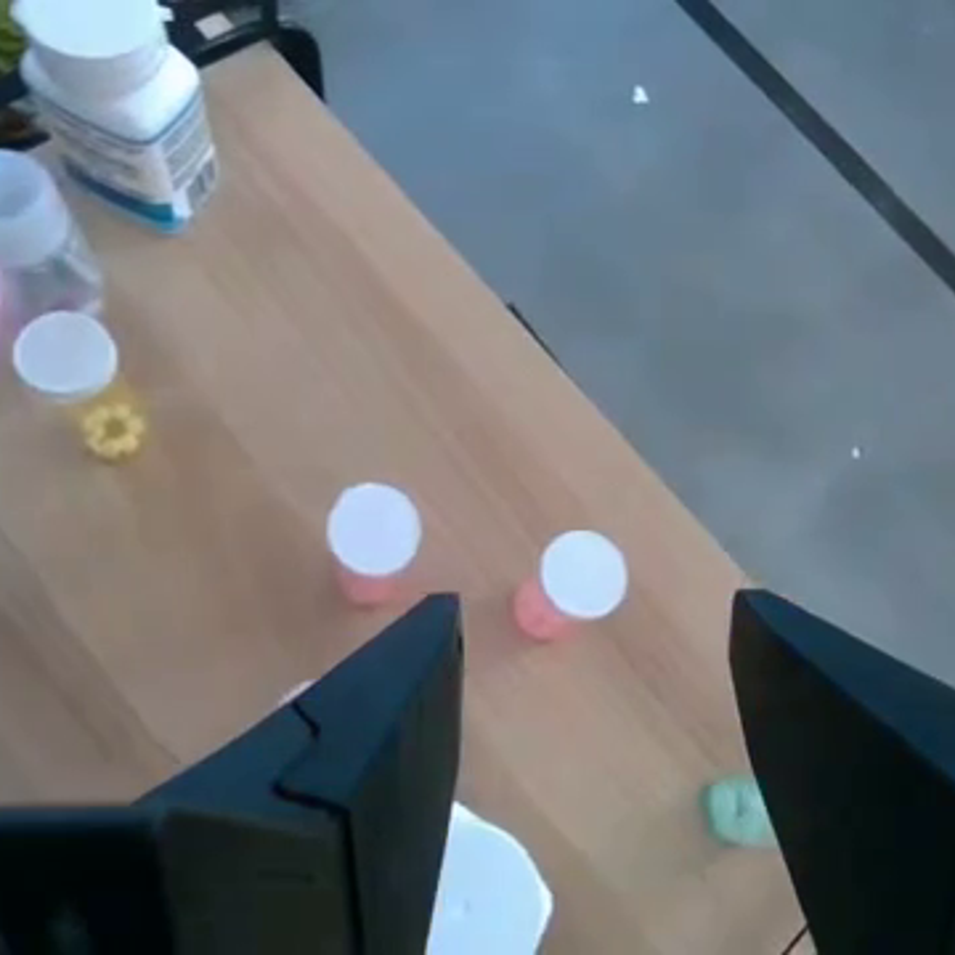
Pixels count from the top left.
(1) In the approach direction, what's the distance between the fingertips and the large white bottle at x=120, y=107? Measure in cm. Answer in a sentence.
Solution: Only counting the approach direction, the large white bottle at x=120, y=107 is forward of the fingertip plane by 20.2 centimetres.
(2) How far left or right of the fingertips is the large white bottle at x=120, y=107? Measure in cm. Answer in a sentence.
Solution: In the left-right direction, the large white bottle at x=120, y=107 is displaced from the claw by 14.2 centimetres to the left.
